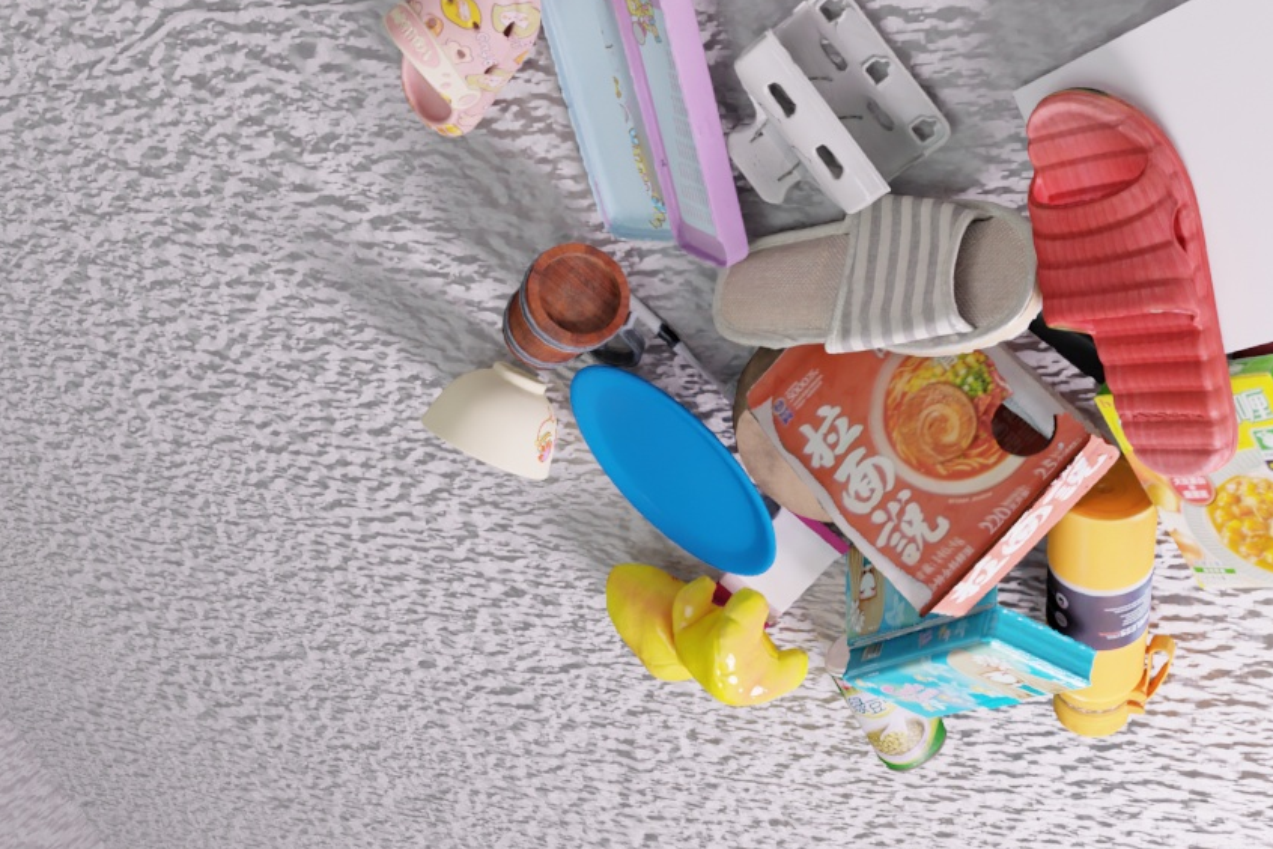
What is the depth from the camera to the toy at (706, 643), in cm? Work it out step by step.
Opposite edges: (607, 610), (809, 666)
Real span across the line of sight ≈ 18.9 cm
Span in the image = sqrt((809 - 607)^2 + (666 - 610)^2) = 210 px
Focal length ≈ 1380 px
Depth = focal length * real span / span in the image = 1380 * 18.9 / 210 = 124.2 cm
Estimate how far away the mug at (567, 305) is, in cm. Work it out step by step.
Opposite edges: (503, 315), (630, 315)
Real span across the line of sight ≈ 10.0 cm
Span in the image = 630 - 503 = 127 px
Depth = focal length * real span / span in the image = 1380 * 10.0 / 127 = 108.7 cm
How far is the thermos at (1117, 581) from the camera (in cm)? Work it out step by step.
Opposite edges: (1096, 484), (1119, 730)
Real span across the line of sight ≈ 18.1 cm
Span in the image = sqrt((1119 - 1096)^2 + (730 - 484)^2) = 247 px
Depth = focal length * real span / span in the image = 1380 * 18.1 / 247 = 101.1 cm
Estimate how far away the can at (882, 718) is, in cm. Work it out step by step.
Opposite edges: (827, 659), (936, 753)
Real span across the line of sight ≈ 12.5 cm
Span in the image = sqrt((936 - 827)^2 + (753 - 659)^2) = 144 px
Depth = focal length * real span / span in the image = 1380 * 12.5 / 144 = 119.8 cm
